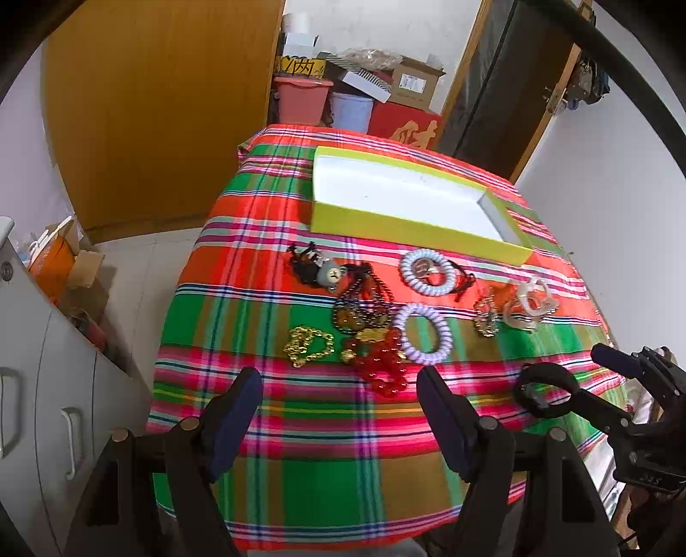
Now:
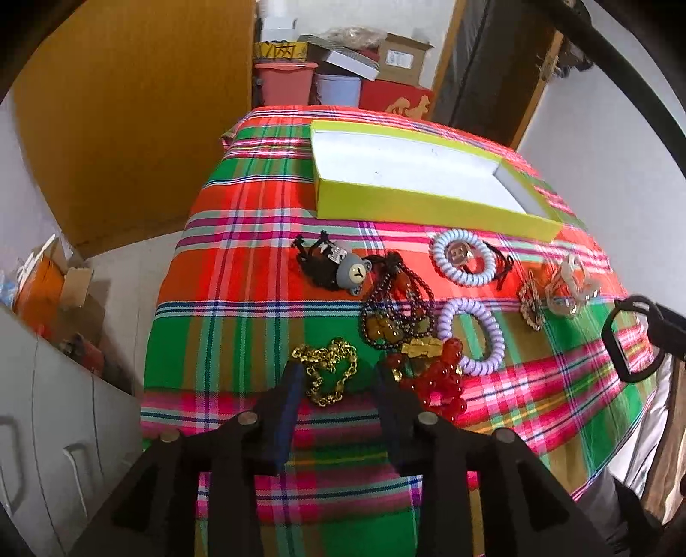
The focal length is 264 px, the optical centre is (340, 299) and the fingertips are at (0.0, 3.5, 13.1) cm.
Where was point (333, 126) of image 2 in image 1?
[336, 152]
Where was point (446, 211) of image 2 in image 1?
[419, 234]
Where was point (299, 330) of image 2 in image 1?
[286, 313]
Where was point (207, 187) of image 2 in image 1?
[224, 195]
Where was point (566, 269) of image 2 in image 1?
[522, 288]
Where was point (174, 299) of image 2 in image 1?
[193, 281]
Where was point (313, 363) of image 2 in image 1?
[295, 338]
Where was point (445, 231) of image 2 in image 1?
[415, 250]
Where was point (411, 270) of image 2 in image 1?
[378, 277]
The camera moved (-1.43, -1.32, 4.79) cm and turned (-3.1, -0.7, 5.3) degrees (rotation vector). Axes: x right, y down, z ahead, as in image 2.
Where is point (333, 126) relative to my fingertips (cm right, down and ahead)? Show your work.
Match in image 1: (336, 152)
Lens distortion: too large to triangulate
Depth by eye ≈ 25.4 cm
Right of the camera ≈ -0.8 cm
Down from the camera ≈ -19.7 cm
Offset = (right, down, depth) - fingertips = (-0.8, -19.7, 25.4) - (0.0, 3.5, 13.1) = (-0.8, -23.2, 12.3) cm
Would closing now pinch that exact spot? no
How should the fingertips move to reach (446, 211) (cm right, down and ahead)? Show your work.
Match in image 1: (419, 234)
Lens distortion: too large to triangulate
Depth by eye ≈ 19.4 cm
Right of the camera ≈ 8.6 cm
Down from the camera ≈ -7.1 cm
Offset = (right, down, depth) - fingertips = (8.6, -7.1, 19.4) - (0.0, 3.5, 13.1) = (8.6, -10.6, 6.3) cm
Would closing now pinch that exact spot? no
